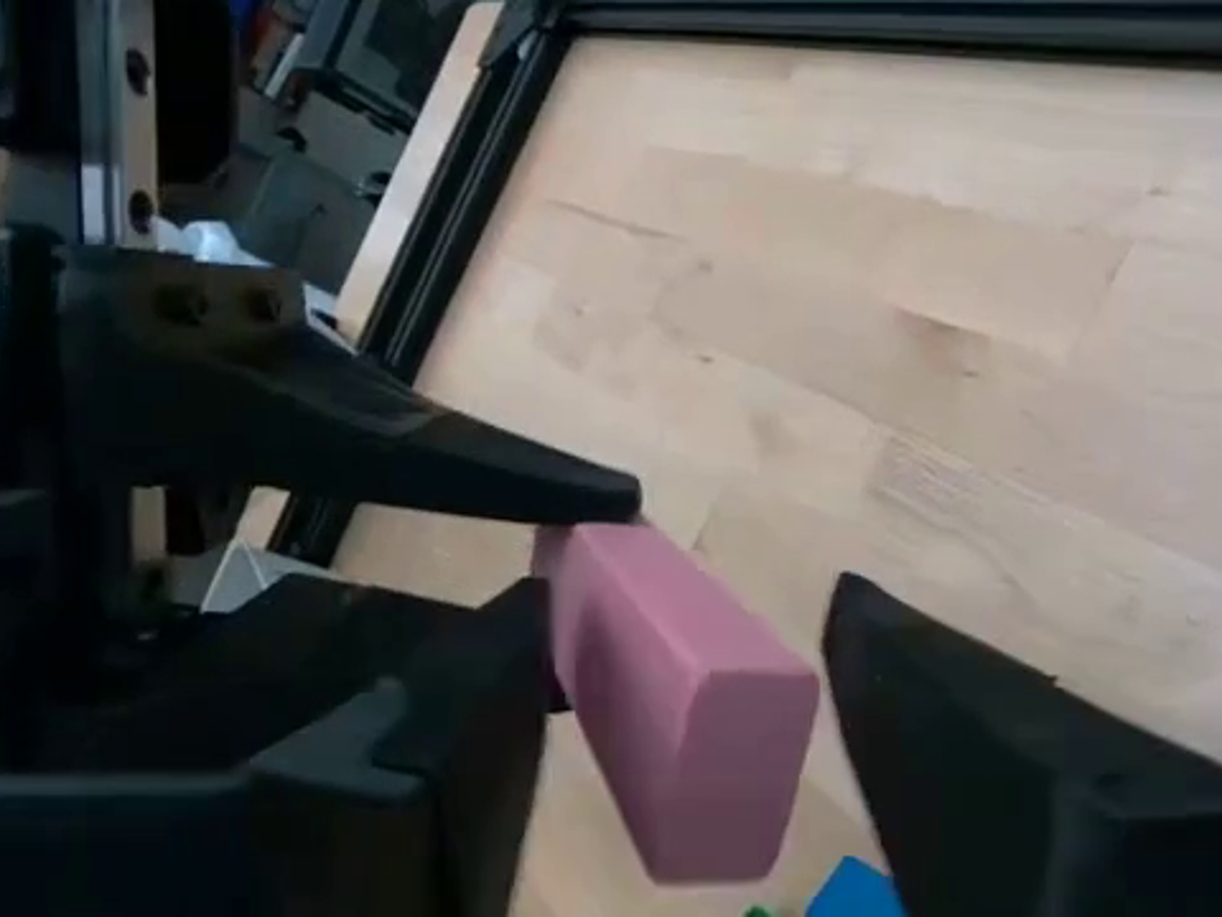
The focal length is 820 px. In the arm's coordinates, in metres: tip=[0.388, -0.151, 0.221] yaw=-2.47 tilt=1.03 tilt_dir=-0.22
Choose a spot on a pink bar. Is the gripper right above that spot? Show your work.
Pink bar: at (693, 691)
Spot straight below the gripper: (700, 600)
Gap right in the picture: about 0.014 m
Gap up in the picture: about -0.014 m
Picture right, in the arm's axes = (cos(yaw), sin(yaw)) = (cos(-2.47), sin(-2.47)) = (-0.783, -0.622)
Picture up, in the arm's axes = (-sin(yaw), cos(yaw)) = (0.622, -0.783)
Move = gap right * picture right + gap up * picture up = 0.014 * (-0.783, -0.622) + (-0.014) * (0.622, -0.783) = (-0.020, 0.002) m
Target = tip + move = (0.388, -0.151) + (-0.020, 0.002) = (0.368, -0.149) m
Length of the move = sqrt((-0.020)^2 + 0.002^2) = 0.02010 m
Lined up (within 0.02 m)? 0.02010 >= 0.02, so no
